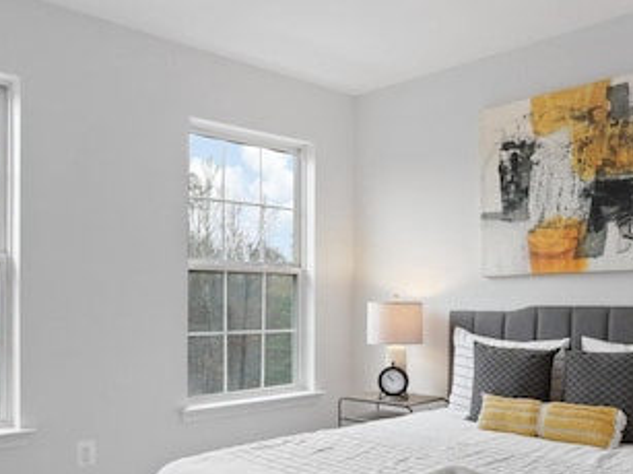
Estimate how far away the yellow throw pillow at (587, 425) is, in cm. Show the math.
Edges: (537, 417), (623, 430)
True span ≈ 36.4 cm
Span in pixels = √((623 - 537)² + (430 - 417)²) = 87 px
Focal length ≈ 670 px
Distance = focal length × true span / span in pixels = 670 × 36.4 / 87 = 280.3 cm
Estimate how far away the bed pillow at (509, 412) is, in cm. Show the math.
Edges: (478, 411), (539, 418)
True span ≈ 27.6 cm
Span in pixels = √((539 - 478)² + (418 - 411)²) = 61 px
Distance = focal length × true span / span in pixels = 670 × 27.6 / 61 = 303.1 cm
